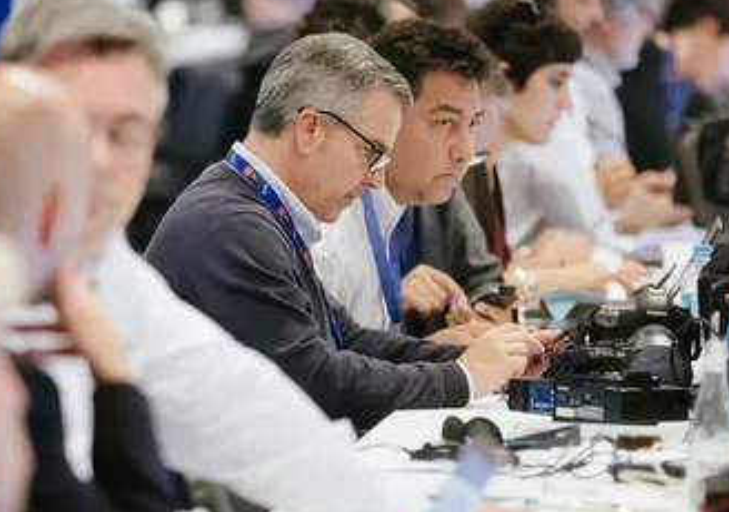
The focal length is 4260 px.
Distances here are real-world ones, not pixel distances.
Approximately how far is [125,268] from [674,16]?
30.5 ft

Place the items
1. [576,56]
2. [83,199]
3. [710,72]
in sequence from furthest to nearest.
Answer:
[710,72] → [576,56] → [83,199]

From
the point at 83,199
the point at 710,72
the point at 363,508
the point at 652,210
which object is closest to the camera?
the point at 83,199

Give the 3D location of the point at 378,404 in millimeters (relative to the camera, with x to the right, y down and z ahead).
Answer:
(23, 231, 6648)

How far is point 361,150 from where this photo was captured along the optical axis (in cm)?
677

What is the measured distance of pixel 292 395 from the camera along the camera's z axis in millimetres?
4822

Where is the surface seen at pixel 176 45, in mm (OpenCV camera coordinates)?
(-774, -865, 17592)

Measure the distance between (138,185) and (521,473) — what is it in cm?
106

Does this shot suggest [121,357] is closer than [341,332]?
Yes

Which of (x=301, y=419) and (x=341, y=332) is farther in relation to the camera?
(x=341, y=332)

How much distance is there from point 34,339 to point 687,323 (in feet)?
7.94

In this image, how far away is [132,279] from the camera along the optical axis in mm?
4749

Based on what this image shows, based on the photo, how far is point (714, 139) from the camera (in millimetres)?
10681

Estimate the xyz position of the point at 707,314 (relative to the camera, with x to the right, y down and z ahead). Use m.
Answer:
(0.52, 0.09, 6.41)

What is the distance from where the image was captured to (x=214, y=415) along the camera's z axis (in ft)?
15.5

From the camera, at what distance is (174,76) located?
517 inches

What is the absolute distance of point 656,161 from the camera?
1329 centimetres

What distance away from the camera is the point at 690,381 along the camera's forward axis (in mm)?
6384

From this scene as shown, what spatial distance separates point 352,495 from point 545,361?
2.23 meters

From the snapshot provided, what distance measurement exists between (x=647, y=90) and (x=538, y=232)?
2.72 m

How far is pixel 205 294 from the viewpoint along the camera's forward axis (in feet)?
21.6

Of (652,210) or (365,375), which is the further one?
(652,210)

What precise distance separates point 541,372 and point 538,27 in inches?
108
